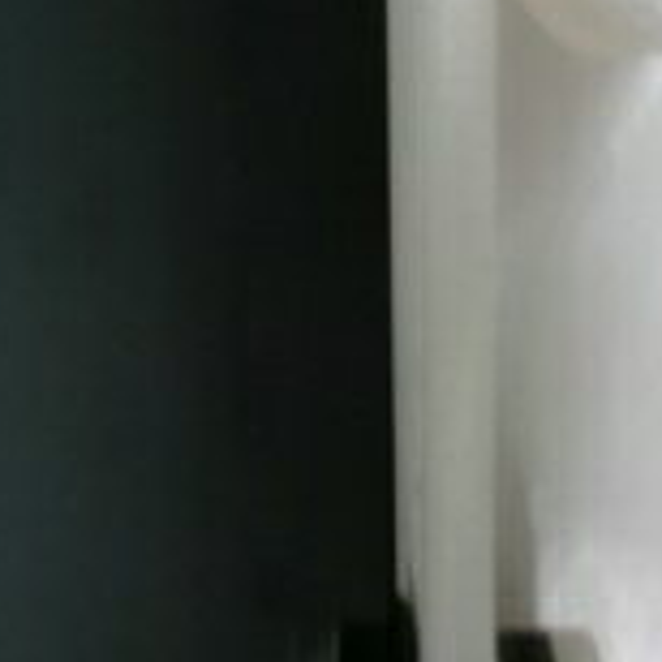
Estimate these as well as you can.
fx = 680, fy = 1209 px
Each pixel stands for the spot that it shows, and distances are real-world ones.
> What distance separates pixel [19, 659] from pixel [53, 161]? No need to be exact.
Roughly 6 cm.
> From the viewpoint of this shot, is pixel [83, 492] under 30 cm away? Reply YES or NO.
YES
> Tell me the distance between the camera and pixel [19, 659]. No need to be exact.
I'd say 15 cm.
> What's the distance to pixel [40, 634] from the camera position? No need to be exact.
Roughly 14 cm from the viewpoint.
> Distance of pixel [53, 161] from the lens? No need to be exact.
I'd say 13 cm.
